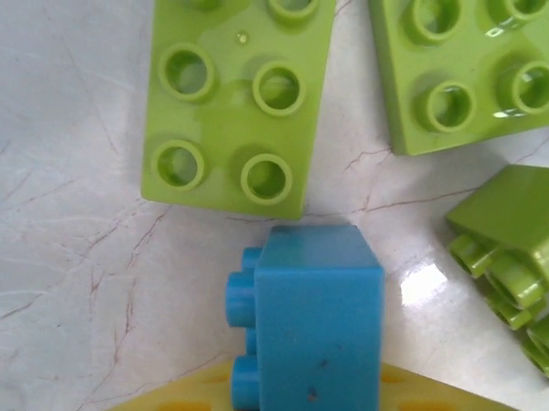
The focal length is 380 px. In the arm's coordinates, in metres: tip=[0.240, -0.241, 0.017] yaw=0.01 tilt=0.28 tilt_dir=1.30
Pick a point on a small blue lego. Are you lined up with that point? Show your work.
Small blue lego: at (312, 351)
Where the gripper would land: (304, 379)
Gap right in the image ≈ -0.002 m
Gap up in the image ≈ 0.023 m
Image right, in the arm's axes = (cos(yaw), sin(yaw)) = (cos(0.01), sin(0.01)) = (1.000, 0.010)
Image up, in the arm's axes = (-sin(yaw), cos(yaw)) = (-0.010, 1.000)
Move = gap right × image right + gap up × image up = -0.002 × (1.000, 0.010) + 0.023 × (-0.010, 1.000) = (-0.002, 0.023) m
Goal = tip + move = (0.240, -0.241) + (-0.002, 0.023) = (0.238, -0.218) m
Length of the move = √((-0.002)² + 0.023²) = 0.023 m
Lined up (within 0.02 m)? 0.023 ≥ 0.02, so no
